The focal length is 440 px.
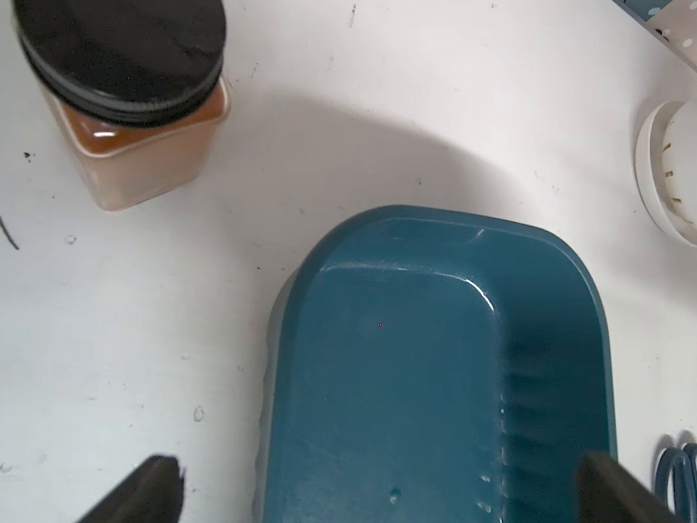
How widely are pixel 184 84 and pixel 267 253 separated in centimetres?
11.7

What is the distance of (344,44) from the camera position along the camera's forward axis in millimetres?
240

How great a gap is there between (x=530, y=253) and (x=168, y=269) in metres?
0.166

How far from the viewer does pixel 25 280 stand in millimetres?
176

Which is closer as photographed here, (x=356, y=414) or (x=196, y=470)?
(x=196, y=470)

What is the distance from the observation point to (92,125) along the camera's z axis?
0.111 meters

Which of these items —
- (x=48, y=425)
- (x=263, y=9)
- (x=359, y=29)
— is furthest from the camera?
(x=359, y=29)

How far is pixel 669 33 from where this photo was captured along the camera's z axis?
0.419m

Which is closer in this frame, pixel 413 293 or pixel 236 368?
pixel 236 368

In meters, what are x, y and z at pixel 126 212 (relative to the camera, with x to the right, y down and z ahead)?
(-0.093, -0.020, 0.191)

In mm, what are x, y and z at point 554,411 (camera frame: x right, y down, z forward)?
(110, 74, 234)

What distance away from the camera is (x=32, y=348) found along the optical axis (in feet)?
0.577

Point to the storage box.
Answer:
[439,222]

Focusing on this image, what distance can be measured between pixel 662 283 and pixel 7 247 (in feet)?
1.379

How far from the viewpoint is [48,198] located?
0.181m

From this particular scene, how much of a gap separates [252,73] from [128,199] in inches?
3.38

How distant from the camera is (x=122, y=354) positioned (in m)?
0.187

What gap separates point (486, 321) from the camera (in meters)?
0.255
